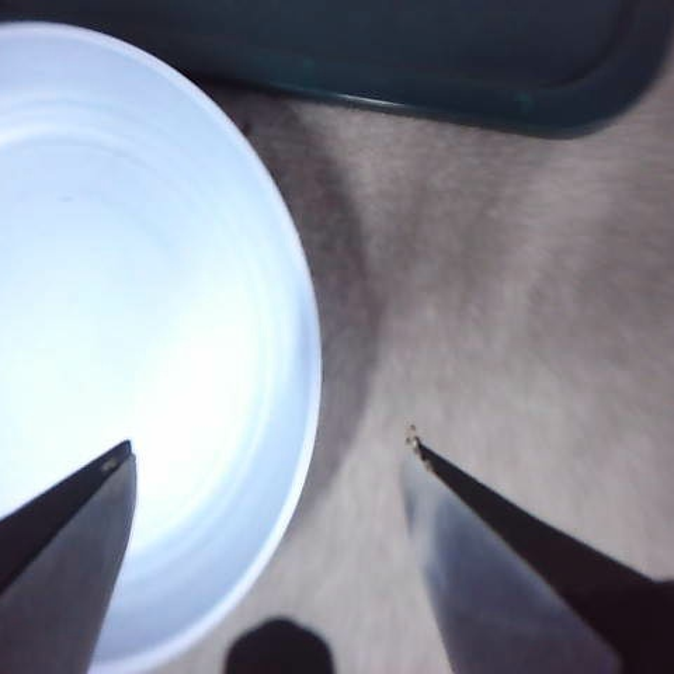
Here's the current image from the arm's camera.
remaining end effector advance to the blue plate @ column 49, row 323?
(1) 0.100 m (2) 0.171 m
(1)

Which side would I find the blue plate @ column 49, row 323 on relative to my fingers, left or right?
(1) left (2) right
(1)

